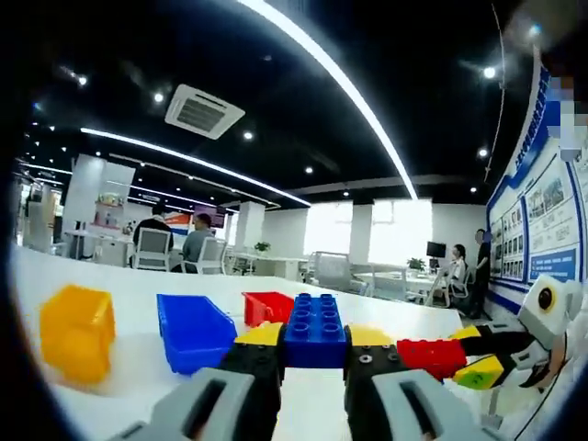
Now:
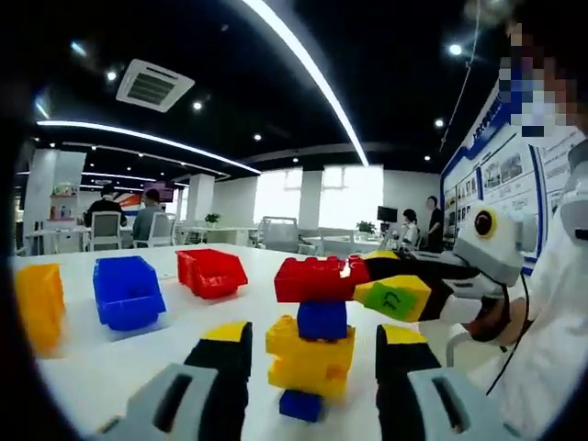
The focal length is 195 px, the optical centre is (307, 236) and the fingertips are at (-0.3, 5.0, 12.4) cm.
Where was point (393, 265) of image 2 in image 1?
[478, 338]
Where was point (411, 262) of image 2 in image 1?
[488, 336]
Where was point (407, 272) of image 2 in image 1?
[488, 350]
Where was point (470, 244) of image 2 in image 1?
[533, 315]
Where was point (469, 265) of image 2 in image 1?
[527, 332]
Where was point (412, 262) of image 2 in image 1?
[489, 336]
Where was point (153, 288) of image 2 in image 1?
[227, 339]
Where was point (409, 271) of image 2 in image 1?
[488, 348]
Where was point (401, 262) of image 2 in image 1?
[482, 338]
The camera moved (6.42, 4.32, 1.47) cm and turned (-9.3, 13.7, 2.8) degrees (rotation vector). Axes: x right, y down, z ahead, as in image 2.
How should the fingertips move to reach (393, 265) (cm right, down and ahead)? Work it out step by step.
Same point in image 1: (478, 338)
Lens distortion: too large to triangulate
Depth ~ 14.6 cm
Right of the camera ~ 7.0 cm
Down from the camera ~ 2.3 cm
Offset = (right, down, depth) - fingertips = (7.0, 2.3, 14.6) - (-0.3, 5.0, 12.4) = (7.3, -2.7, 2.2) cm
Between the fingers? no
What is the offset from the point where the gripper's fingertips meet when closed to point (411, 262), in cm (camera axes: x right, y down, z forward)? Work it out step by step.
Same point in image 1: (488, 336)
Lens distortion: too large to triangulate
Depth ~ 14.7 cm
Right of the camera ~ 8.8 cm
Down from the camera ~ 2.2 cm
Offset = (right, down, depth) - fingertips = (8.8, 2.2, 14.7) - (-0.3, 5.0, 12.4) = (9.1, -2.8, 2.3) cm
Between the fingers? no
